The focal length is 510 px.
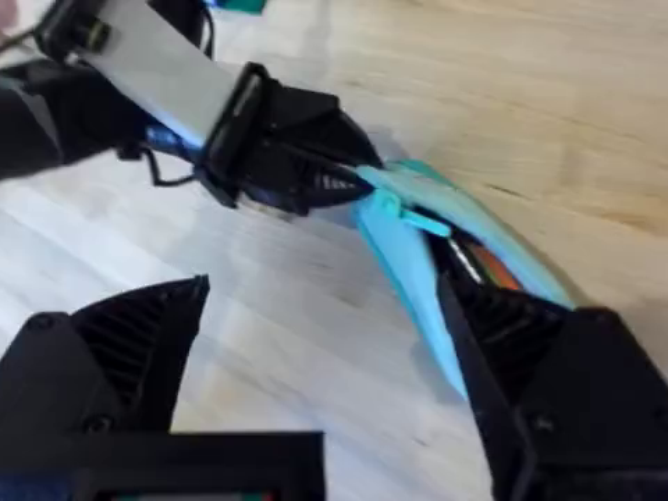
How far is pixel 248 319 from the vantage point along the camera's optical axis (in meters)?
0.495

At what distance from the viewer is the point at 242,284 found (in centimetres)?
50.5

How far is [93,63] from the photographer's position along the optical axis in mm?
316

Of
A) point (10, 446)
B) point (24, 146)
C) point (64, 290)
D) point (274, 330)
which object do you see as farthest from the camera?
point (64, 290)

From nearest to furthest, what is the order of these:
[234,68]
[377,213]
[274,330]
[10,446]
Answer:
[10,446]
[377,213]
[274,330]
[234,68]

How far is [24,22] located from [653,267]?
2.710ft

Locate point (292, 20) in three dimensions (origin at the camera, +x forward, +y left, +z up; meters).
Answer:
(0.525, 0.043, 0.240)

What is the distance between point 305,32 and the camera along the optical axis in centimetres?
51.5

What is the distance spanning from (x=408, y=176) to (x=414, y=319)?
0.375ft

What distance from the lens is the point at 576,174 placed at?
1.285 feet

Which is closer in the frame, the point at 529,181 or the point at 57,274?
the point at 529,181

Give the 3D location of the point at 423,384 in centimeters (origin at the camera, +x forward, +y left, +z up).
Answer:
(41.7, -7.2, -10.9)

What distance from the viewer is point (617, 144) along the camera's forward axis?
382 millimetres

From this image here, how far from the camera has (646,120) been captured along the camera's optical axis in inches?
14.80

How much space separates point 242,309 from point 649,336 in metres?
0.338

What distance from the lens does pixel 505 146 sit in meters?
0.416

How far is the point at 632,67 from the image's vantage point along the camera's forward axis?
38.3 centimetres

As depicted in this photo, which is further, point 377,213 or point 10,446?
point 377,213

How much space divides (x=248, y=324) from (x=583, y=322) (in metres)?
0.390

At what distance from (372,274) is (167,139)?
0.203m

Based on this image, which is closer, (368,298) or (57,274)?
(368,298)

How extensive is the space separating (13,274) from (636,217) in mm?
708

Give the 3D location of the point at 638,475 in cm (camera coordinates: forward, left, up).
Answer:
(10.0, -5.8, -4.3)
